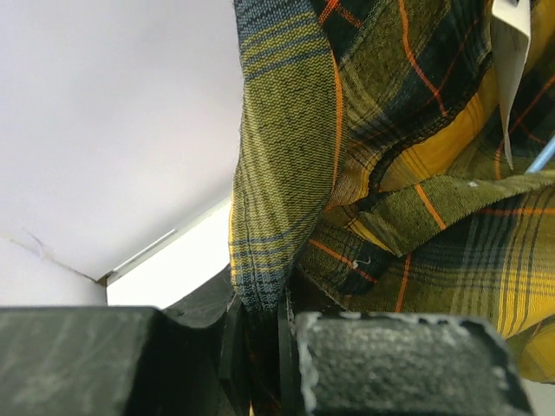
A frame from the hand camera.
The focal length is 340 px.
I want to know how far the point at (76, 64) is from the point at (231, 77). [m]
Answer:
They're about 0.234m apart.
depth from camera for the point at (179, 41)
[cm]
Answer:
Roughly 51.6cm from the viewpoint.
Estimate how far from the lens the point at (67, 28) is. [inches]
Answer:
Depth: 17.7in.
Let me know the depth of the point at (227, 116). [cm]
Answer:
63.2cm or so.
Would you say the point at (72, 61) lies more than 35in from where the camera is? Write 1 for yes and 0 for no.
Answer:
0
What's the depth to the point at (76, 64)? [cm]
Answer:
It's roughly 48.2cm from the lens.
